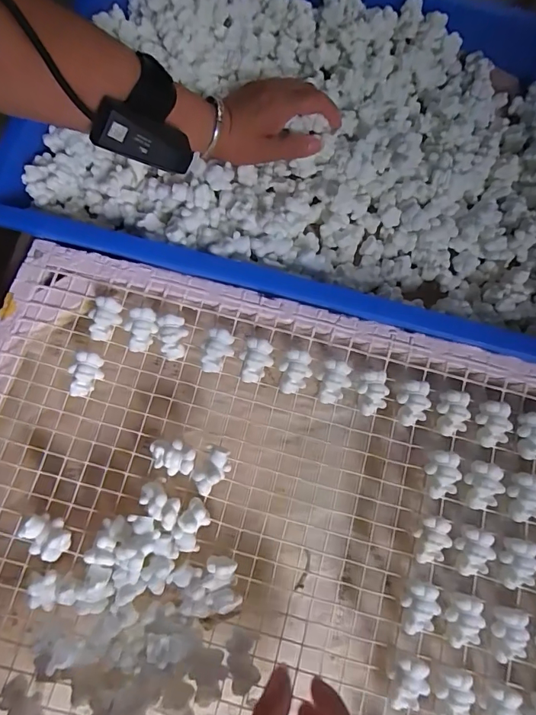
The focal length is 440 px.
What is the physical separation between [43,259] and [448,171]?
1.236 ft

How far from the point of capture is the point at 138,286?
374mm

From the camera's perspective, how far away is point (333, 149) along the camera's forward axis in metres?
0.408

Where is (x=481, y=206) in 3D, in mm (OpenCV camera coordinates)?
(203, -145, 411)

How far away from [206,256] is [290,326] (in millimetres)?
93

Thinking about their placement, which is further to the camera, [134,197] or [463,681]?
[134,197]

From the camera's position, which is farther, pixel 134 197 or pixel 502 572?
pixel 134 197

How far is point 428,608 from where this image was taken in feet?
1.077

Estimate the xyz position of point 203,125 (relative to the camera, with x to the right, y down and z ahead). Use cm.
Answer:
(-5.7, -20.8, 37.5)

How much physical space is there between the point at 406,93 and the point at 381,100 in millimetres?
44

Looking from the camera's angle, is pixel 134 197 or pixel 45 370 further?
pixel 134 197

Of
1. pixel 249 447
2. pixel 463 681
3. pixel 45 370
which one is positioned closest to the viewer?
pixel 463 681

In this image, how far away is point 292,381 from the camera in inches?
14.00

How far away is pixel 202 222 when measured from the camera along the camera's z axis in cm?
39.3

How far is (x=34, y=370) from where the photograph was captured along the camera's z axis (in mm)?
369

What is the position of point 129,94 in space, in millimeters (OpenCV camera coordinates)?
(-102, -195, 307)

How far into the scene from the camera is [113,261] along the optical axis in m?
0.379

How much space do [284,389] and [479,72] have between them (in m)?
0.405

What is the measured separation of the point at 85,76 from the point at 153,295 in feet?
0.548

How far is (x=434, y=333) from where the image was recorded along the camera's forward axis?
36.4 centimetres

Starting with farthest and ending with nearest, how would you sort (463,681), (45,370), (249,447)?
1. (249,447)
2. (45,370)
3. (463,681)

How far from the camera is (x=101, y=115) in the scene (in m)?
0.288

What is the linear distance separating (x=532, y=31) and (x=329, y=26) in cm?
20.1
